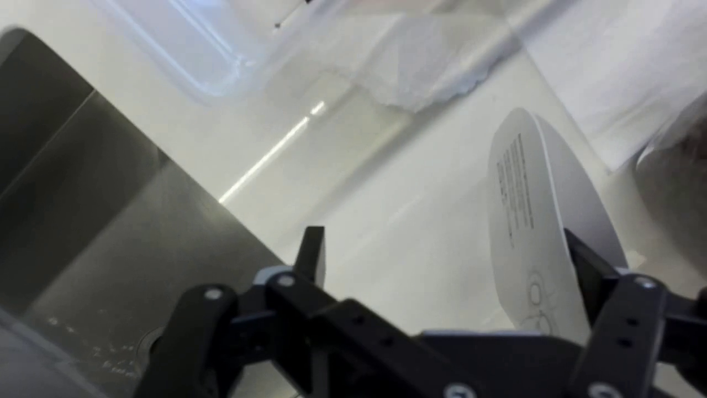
Prompt: What's the distance to the surface at [347, 193] from the camera position? No need to be exact.
Response: 28 cm

Prompt: dist the surface at [134, 184] to the surface at [49, 24]? No need to be exact.
Response: 23 cm

Prompt: is the surface at [525, 318] closer than 8 cm to the camera
Reply YES or NO.
Response: NO

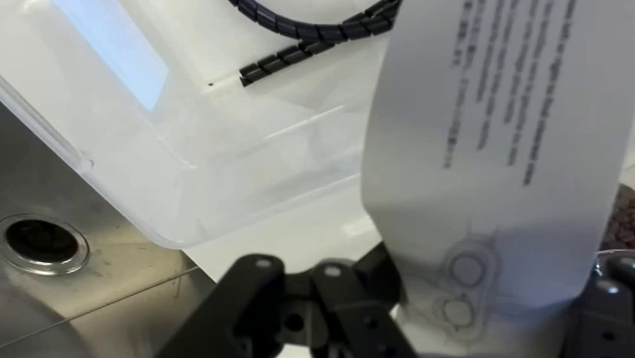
Prompt: What's the distance to the surface at [608, 80] from the camera position? No need to be exact.
Response: 10 cm

Prompt: dist the surface at [69, 144] to the surface at [623, 228]? No need to be exact.
Response: 34 cm

Prompt: is the surface at [69, 144] closer than 50 cm to the camera
Reply YES or NO.
Response: YES

